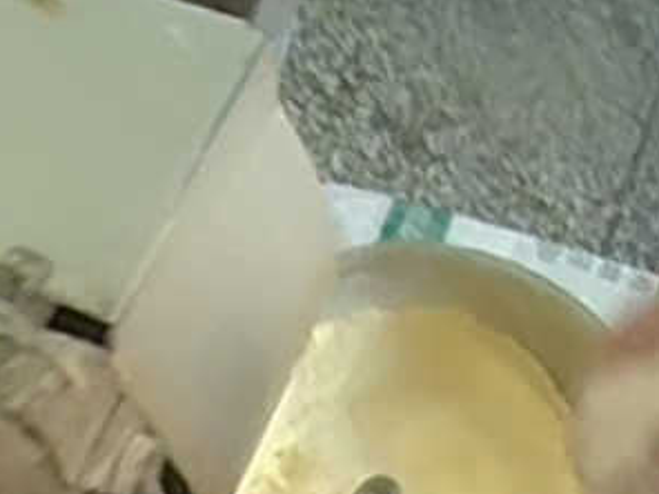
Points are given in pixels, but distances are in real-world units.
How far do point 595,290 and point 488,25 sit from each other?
0.98 meters

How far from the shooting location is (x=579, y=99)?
1712 millimetres

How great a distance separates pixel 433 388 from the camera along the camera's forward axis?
0.78 m

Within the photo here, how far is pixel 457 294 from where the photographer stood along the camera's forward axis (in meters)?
0.77

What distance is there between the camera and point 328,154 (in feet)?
5.48

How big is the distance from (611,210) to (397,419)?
0.91 meters

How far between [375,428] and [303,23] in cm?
110.2

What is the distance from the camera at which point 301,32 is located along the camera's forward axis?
69.69 inches

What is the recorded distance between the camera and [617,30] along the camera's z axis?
1.79 m

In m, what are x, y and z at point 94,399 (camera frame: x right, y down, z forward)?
(-0.056, 0.036, 0.324)

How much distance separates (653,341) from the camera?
38.8 cm

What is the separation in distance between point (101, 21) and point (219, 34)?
3.3 centimetres

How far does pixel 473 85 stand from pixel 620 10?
254 mm

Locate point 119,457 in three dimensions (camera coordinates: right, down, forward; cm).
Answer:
(-5.1, 5.2, 33.4)

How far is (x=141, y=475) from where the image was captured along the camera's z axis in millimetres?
336

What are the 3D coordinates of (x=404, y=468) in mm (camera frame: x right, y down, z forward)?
(43, 126, 758)

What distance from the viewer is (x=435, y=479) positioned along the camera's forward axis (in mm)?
754

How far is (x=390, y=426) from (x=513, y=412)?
0.07 meters
